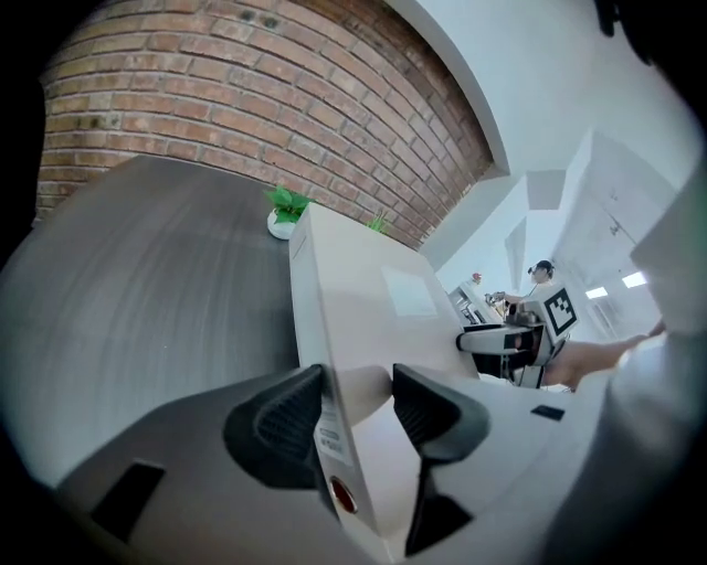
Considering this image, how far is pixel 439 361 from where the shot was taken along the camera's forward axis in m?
0.127

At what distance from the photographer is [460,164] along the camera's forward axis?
1.991ft

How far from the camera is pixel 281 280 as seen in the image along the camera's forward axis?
0.235 m

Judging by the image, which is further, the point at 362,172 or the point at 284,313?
the point at 362,172

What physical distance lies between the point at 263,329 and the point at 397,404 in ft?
0.512

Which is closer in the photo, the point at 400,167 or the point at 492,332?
the point at 492,332

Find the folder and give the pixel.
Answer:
[365,297]

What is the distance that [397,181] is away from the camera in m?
0.600

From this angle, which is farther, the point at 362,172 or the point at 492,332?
the point at 362,172

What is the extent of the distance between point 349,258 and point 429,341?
94 mm

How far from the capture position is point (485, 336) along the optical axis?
169 millimetres

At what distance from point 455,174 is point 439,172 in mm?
115

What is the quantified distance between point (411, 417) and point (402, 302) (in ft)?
0.262

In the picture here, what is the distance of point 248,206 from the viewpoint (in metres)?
0.312

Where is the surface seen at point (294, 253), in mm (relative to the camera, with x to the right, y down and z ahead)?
(-47, -24, 126)

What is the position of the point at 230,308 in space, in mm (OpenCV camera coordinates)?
(-140, 28, 164)

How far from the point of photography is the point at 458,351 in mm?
167

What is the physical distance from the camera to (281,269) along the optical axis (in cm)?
25.0
